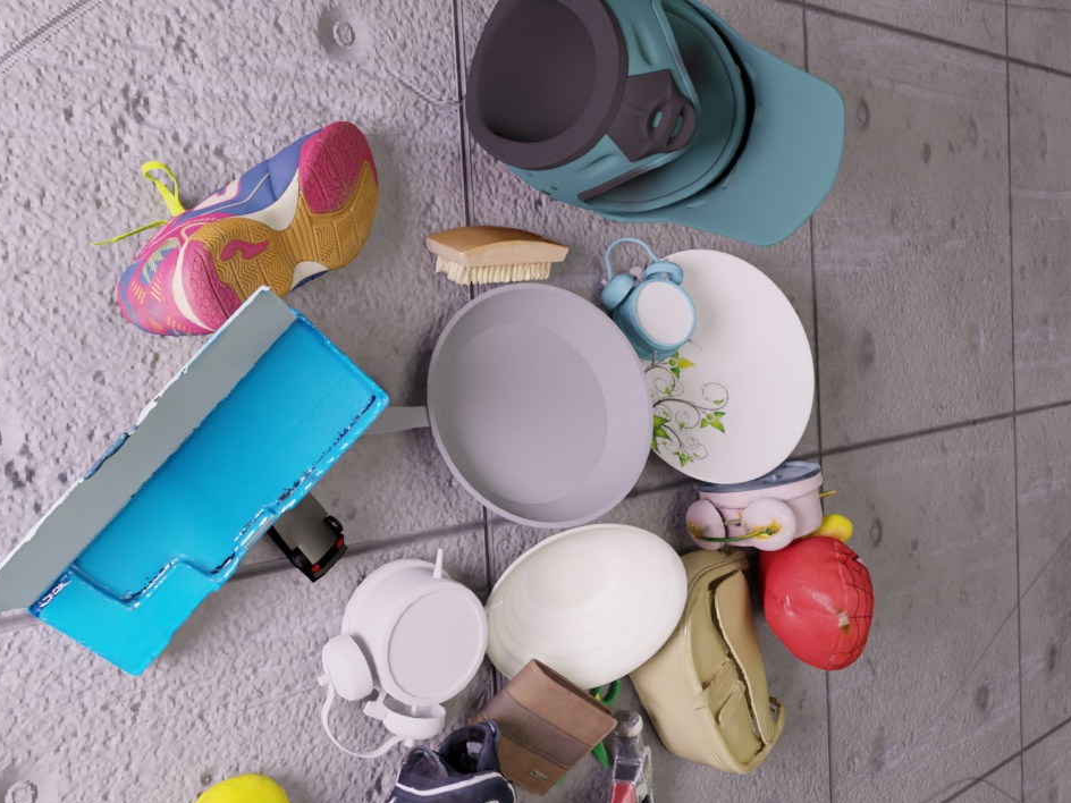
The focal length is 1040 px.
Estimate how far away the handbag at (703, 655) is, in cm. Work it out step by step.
Opposite edges: (688, 553), (743, 774)
Physical size ≈ 22.0 cm
Size in pixels = √((743 − 688)² + (774 − 553)²) = 228 px
Depth = focal length × physical size / size in pixels = 1040 × 22.0 / 228 = 100.4 cm
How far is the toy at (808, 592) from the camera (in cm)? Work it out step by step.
Opposite edges: (828, 514), (827, 671)
Physical size ≈ 15.4 cm
Size in pixels = √((828 − 827)² + (671 − 514)²) = 157 px
Depth = focal length × physical size / size in pixels = 1040 × 15.4 / 157 = 102.0 cm
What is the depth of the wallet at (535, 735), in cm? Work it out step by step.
Opposite edges: (502, 773), (588, 692)
Physical size ≈ 10.0 cm
Size in pixels = √((588 − 502)² + (773 − 692)²) = 118 px
Depth = focal length × physical size / size in pixels = 1040 × 10.0 / 118 = 88.1 cm
